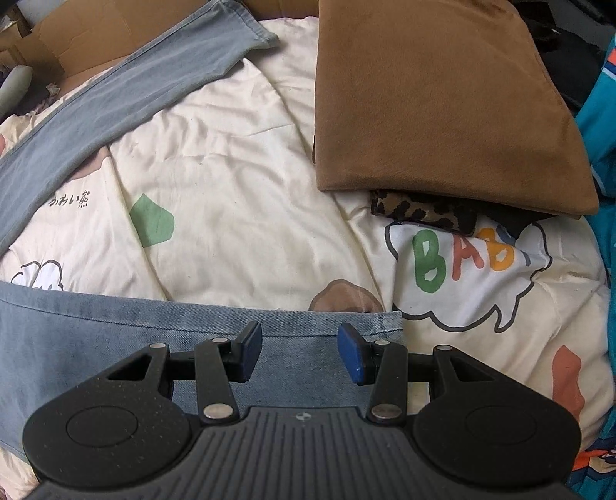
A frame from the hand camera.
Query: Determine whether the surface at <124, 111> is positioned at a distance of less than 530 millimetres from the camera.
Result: yes
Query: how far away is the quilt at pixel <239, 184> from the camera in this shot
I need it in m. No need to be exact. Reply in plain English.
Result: In this image, the depth of the quilt at pixel <239, 184> is roughly 0.25 metres.
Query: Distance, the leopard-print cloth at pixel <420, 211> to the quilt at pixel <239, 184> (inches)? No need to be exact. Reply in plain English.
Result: Taking depth into account, the leopard-print cloth at pixel <420, 211> and the quilt at pixel <239, 184> are 6 inches apart.
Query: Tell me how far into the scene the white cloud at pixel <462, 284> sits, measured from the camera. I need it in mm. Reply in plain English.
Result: From the lens, the white cloud at pixel <462, 284> is about 208 millimetres away.
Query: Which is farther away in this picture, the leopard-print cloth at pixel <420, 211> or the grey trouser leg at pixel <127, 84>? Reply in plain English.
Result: Of the leopard-print cloth at pixel <420, 211> and the grey trouser leg at pixel <127, 84>, the more remote from the camera is the grey trouser leg.
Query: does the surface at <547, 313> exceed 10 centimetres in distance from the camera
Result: yes
